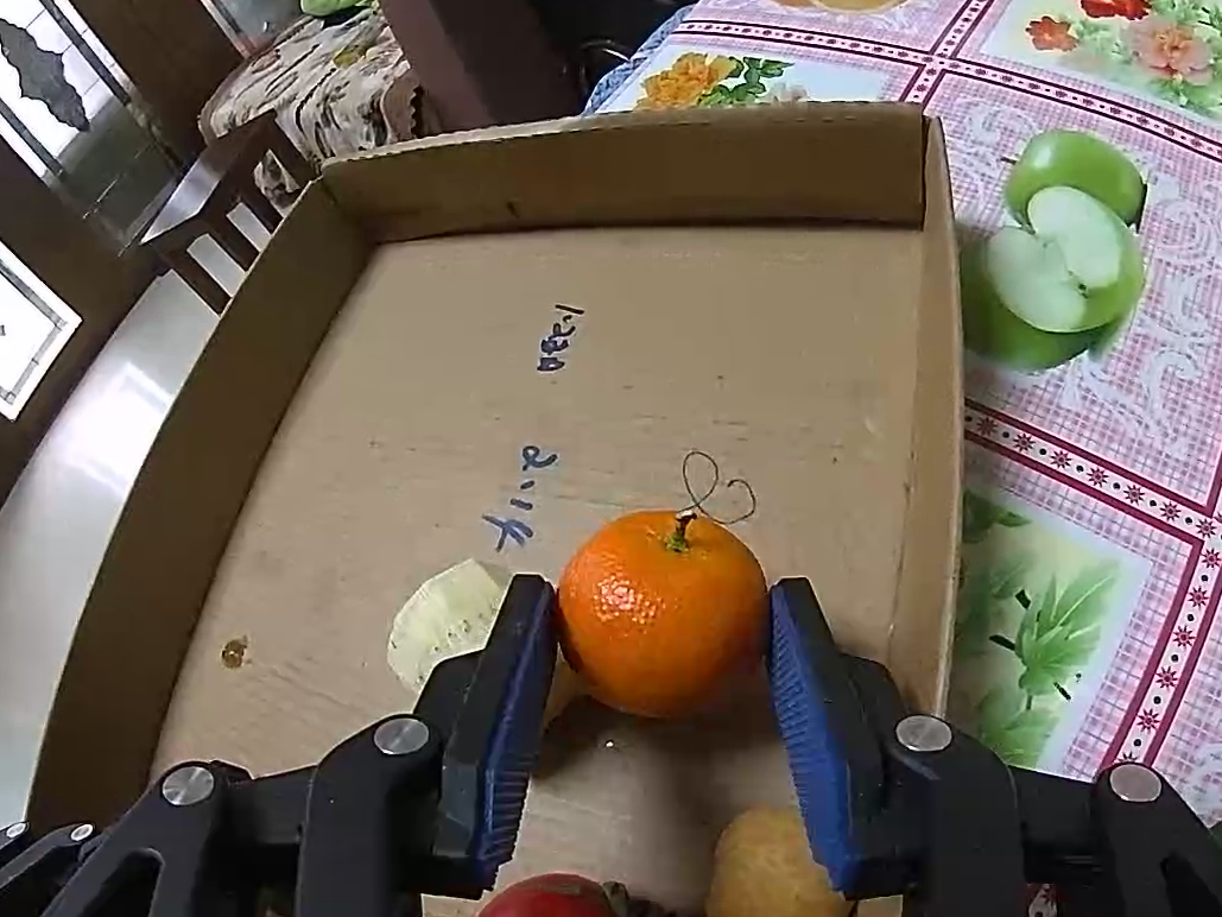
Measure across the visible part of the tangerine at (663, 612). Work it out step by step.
Real size ≈ 3.4 cm
Opposite edges: (663, 511), (663, 716)
Size in the image = 716 − 511 = 205 px
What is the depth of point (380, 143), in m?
1.431
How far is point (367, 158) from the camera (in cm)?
22.2
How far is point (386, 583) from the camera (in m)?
0.173
